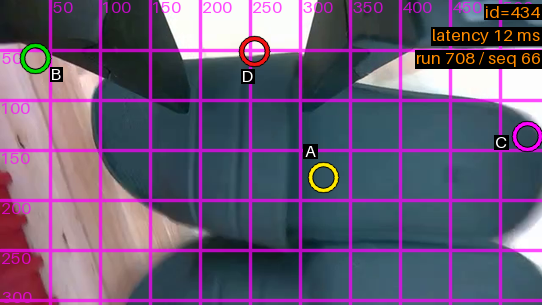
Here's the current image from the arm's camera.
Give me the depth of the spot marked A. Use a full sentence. Along the camera's viewing axis, the spot marked A is 144 mm out.
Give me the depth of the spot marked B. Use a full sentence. Measured from the camera, the spot marked B is 191 mm away.
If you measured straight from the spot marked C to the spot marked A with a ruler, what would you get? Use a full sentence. The straight-line distance between the spot marked C and the spot marked A is 95 mm.
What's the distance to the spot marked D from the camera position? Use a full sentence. In camera coordinates, the spot marked D has a depth of 175 mm.
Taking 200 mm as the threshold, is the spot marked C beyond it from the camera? nope
